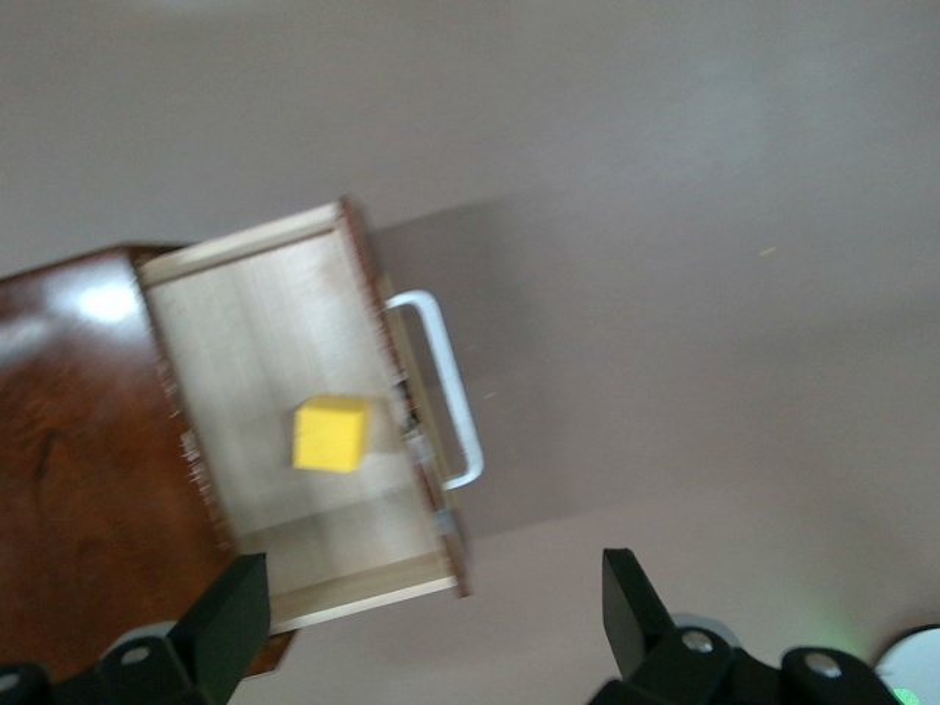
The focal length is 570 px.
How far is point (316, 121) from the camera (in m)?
0.566
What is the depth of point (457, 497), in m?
0.633
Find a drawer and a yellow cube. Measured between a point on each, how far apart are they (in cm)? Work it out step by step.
Drawer: pixel (269, 315), depth ~ 47.6 cm
Yellow cube: pixel (331, 425), depth ~ 44.5 cm
Offset across the image ~ 10.7 cm
Depth offset = 47.6 - 44.5 = 3.1 cm
Straight-line distance = sqrt(offset across the image**2 + depth offset**2) = sqrt(10.7**2 + 3.1**2) = 11.1 cm
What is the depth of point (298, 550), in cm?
51.4
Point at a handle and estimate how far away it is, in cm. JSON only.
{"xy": [422, 301], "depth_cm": 45.2}
